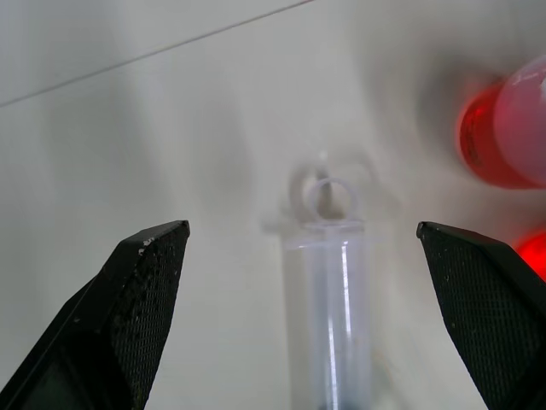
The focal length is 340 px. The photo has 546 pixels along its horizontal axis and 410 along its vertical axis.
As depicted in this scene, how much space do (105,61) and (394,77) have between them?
202 millimetres

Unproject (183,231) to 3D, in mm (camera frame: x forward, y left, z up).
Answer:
(100, 26, -7)

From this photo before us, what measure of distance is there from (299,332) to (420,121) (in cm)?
15.6

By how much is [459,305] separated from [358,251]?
0.435 feet

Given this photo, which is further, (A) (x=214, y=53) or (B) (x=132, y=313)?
(A) (x=214, y=53)

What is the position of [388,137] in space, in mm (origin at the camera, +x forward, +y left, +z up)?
(215, -75, 45)

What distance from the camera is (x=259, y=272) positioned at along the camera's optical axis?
0.218 m

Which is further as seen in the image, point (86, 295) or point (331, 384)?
point (331, 384)

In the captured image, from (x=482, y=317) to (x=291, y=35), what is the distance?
212 mm

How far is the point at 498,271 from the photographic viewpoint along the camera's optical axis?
0.218 feet

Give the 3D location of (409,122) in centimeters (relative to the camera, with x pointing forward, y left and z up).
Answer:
(21.4, -8.8, 5.5)

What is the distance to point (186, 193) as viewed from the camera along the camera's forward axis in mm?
228

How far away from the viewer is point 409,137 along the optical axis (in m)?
0.214

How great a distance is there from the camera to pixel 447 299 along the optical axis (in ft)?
0.278

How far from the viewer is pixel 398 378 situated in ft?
0.663

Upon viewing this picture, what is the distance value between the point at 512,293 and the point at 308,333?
0.166 m

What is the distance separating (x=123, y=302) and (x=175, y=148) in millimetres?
184

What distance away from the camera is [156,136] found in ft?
0.765

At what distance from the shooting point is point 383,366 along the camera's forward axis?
0.205 m

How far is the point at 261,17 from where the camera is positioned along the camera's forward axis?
0.229 meters
